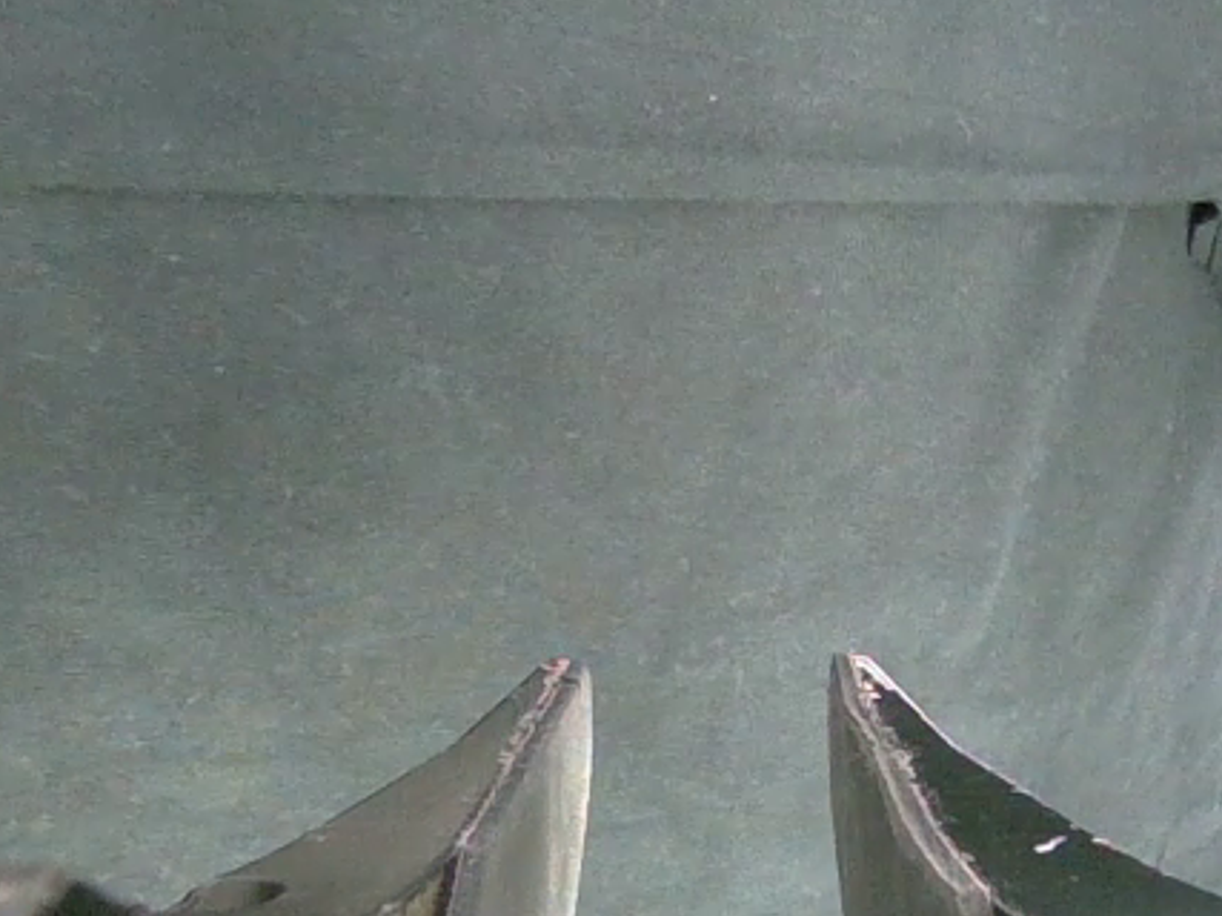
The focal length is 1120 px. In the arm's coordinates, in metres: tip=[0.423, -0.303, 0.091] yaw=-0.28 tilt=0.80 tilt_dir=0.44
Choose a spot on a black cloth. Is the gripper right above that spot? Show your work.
Black cloth: pixel (350, 281)
Spot straight below the gripper: (481, 541)
Gap right in the image ≈ -0.019 m
Gap up in the image ≈ 0.048 m
Image right, in the arm's axes = (cos(yaw), sin(yaw)) = (cos(-0.28), sin(-0.28)) = (0.961, -0.276)
Image up, in the arm's axes = (-sin(yaw), cos(yaw)) = (0.276, 0.961)
Move = gap right × image right + gap up × image up = -0.019 × (0.961, -0.276) + 0.048 × (0.276, 0.961) = (-0.005, 0.051) m
Goal = tip + move = (0.423, -0.303) + (-0.005, 0.051) = (0.418, -0.252) m
Length of the move = √((-0.005)² + 0.051²) = 0.051 m
Lined up (within 0.02 m)? 0.051 ≥ 0.02, so no
